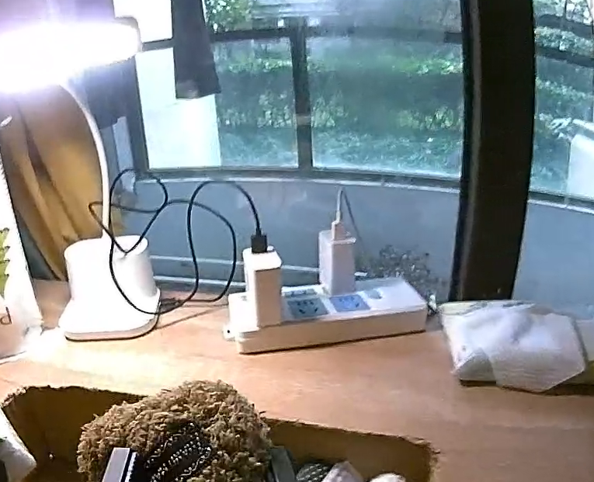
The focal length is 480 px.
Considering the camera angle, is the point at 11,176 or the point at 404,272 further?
the point at 404,272

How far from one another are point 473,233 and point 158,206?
1.194 feet

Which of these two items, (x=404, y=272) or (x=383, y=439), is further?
(x=404, y=272)

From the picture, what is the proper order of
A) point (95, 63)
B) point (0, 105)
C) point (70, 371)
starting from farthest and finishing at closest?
1. point (0, 105)
2. point (70, 371)
3. point (95, 63)

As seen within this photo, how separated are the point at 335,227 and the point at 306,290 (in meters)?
0.071

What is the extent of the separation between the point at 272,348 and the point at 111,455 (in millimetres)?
319

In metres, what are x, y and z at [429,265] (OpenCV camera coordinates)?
(0.175, 0.027, 0.615)

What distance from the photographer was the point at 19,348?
0.402m

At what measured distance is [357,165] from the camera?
0.583 metres

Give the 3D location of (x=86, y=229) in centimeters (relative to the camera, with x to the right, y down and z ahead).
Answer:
(-23.4, -1.9, 50.2)

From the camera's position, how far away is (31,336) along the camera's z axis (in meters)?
0.414

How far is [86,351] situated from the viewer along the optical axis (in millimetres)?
417

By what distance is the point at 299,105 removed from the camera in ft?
1.855

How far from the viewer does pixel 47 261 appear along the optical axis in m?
0.548

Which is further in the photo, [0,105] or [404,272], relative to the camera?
[404,272]

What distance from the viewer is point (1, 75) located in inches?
11.95

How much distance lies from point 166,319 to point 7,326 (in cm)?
16.5

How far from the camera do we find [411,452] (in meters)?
0.227

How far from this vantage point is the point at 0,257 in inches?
14.62

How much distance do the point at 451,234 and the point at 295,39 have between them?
0.303 m

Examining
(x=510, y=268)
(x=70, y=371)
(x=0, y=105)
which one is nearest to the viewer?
(x=70, y=371)

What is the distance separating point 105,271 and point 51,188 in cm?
13.4

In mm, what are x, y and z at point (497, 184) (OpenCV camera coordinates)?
(226, -70, 503)
